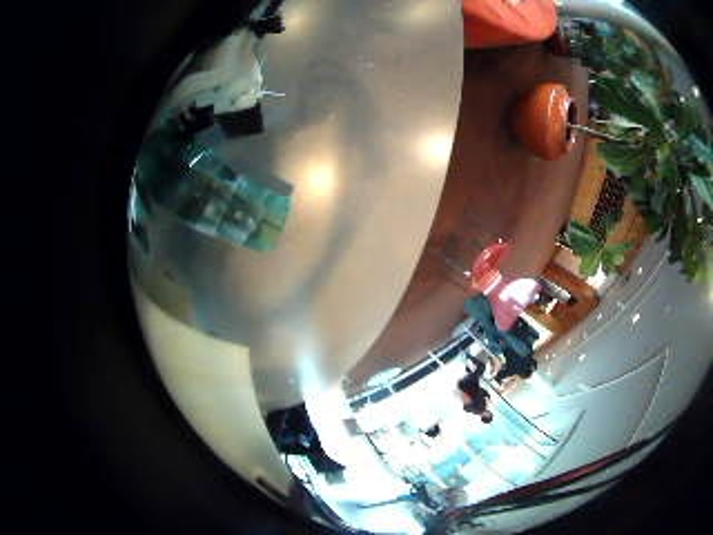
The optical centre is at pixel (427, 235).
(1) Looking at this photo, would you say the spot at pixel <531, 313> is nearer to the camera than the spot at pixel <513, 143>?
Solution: no
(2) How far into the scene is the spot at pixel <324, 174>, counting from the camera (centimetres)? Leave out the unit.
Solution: 8
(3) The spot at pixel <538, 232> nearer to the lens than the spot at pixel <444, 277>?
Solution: no
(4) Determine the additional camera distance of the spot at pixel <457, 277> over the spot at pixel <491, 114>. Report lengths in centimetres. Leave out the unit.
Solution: 78
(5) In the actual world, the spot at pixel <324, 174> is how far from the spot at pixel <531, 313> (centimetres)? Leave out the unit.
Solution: 758
